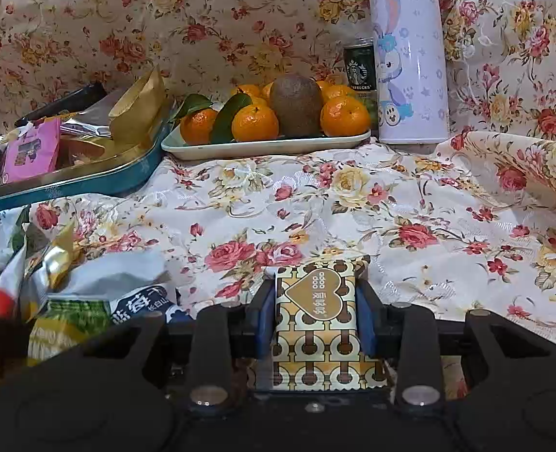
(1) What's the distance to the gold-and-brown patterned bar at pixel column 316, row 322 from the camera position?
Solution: 4.9 in
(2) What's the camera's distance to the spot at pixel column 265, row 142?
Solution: 11.5 in
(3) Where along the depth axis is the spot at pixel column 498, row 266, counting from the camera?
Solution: 6.4 in
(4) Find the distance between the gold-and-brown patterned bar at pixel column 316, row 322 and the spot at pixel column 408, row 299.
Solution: 2.3 in
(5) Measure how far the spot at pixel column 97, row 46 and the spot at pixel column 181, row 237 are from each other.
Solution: 11.8 in
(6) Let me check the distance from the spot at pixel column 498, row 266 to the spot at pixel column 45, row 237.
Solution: 12.3 in
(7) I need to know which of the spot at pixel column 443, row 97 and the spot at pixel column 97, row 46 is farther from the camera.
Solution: the spot at pixel column 97, row 46
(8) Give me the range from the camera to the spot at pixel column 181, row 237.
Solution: 8.9 in
